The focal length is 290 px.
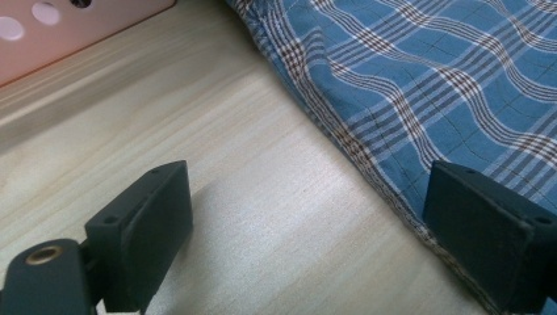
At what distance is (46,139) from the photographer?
0.12 metres

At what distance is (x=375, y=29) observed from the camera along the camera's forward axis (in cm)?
15.0

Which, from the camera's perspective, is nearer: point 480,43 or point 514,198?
point 514,198

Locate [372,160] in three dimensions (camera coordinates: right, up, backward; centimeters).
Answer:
(3.6, -0.1, -11.0)

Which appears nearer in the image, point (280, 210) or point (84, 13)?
point (280, 210)

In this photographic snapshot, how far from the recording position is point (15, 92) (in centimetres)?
13.0

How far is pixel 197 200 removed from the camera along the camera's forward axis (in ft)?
0.35

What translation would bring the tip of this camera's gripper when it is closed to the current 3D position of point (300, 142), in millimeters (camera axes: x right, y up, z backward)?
(-1, 14, -7)

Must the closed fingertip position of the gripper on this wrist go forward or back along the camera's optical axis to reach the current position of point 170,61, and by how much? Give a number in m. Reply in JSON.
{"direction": "forward", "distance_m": 0.028}

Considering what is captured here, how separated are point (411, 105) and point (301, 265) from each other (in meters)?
0.08

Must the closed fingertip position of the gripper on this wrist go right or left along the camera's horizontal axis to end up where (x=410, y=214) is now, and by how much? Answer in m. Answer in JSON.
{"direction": "right", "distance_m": 0.038}

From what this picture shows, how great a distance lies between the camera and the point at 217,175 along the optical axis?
0.11 m

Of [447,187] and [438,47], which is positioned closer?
[447,187]

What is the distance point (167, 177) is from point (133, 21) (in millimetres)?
118

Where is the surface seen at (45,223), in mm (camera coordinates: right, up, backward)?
(-85, -24, -102)

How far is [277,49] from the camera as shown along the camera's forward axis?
0.13 m

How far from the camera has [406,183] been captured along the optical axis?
10.7 centimetres

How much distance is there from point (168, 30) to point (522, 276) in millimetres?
171

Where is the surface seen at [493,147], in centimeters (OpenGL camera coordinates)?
(8.8, 0.4, -11.6)

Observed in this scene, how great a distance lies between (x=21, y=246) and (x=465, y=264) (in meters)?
0.14

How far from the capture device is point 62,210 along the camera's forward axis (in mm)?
105

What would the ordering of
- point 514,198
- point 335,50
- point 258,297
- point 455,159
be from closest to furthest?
point 514,198
point 258,297
point 455,159
point 335,50

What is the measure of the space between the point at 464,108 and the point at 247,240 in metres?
0.11

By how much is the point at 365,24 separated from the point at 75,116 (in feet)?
0.49

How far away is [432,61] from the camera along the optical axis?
0.14 metres

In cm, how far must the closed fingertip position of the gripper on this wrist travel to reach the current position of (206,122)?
4.8

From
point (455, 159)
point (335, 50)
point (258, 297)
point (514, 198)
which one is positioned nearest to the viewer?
point (514, 198)
